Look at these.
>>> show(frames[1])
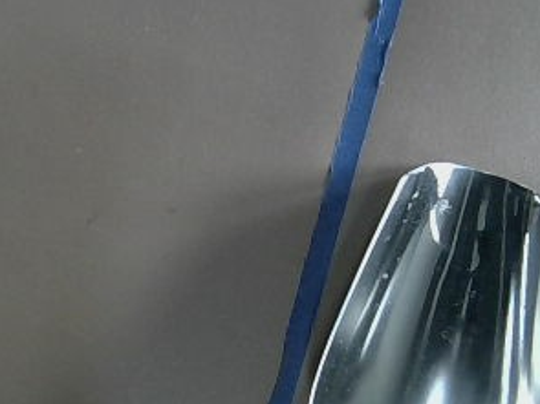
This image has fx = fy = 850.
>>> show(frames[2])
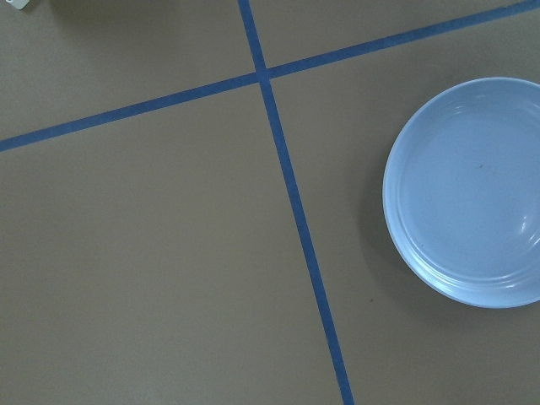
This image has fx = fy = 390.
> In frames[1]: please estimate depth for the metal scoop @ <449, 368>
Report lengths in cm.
Seen from the camera, the metal scoop @ <449, 368> lies at a depth of 31.6 cm.
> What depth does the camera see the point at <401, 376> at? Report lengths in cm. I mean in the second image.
The camera sees the point at <401, 376> at a depth of 37.2 cm.
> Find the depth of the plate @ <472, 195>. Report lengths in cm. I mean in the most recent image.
The plate @ <472, 195> has a depth from the camera of 35.8 cm.
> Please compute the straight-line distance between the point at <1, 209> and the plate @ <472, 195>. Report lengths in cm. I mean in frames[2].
The point at <1, 209> and the plate @ <472, 195> sit about 44.2 cm from each other.
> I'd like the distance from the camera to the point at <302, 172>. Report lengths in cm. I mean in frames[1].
The distance from the camera to the point at <302, 172> comes out to 34.0 cm.
